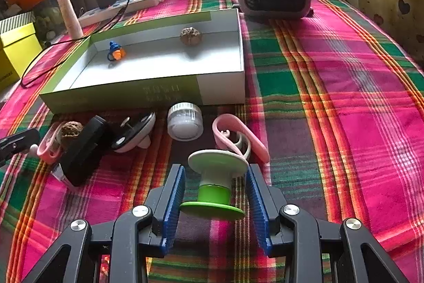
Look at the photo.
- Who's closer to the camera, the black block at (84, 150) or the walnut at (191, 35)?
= black block
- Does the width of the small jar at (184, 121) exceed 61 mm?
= No.
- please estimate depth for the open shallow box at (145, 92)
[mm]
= 184
